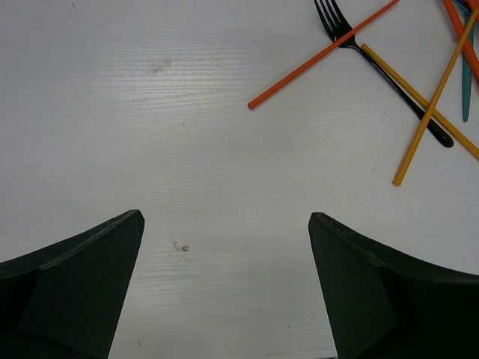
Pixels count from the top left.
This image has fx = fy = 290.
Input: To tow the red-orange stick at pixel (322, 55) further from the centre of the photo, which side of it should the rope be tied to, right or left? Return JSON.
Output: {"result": "right"}
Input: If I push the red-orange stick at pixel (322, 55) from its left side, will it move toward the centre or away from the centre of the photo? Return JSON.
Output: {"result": "away from the centre"}
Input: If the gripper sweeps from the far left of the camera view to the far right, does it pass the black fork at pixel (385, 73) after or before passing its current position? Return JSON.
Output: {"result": "after"}
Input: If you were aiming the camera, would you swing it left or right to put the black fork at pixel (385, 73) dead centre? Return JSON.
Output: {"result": "right"}
